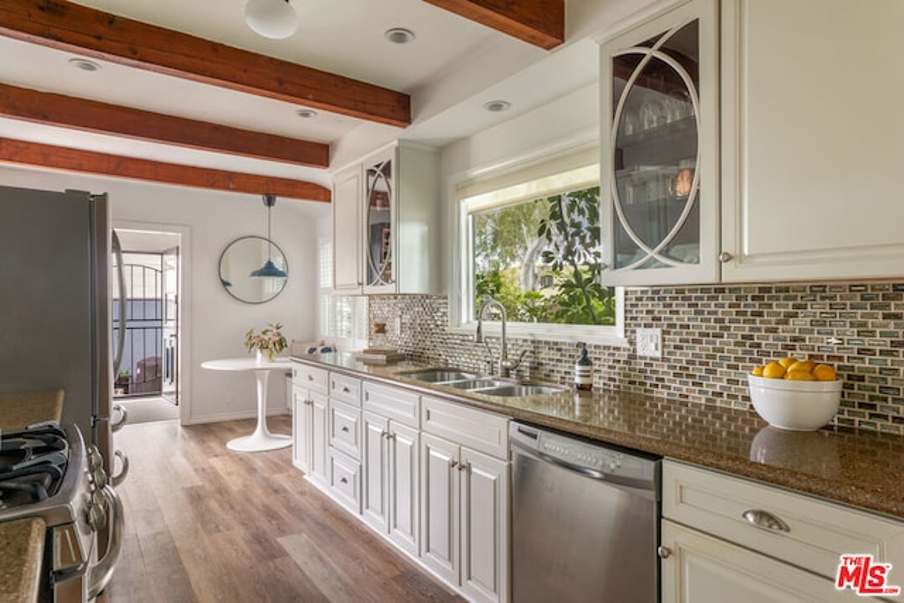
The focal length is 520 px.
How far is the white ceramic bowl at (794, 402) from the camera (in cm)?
147.5
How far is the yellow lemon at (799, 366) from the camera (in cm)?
148.6
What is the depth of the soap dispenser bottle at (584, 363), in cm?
226.2
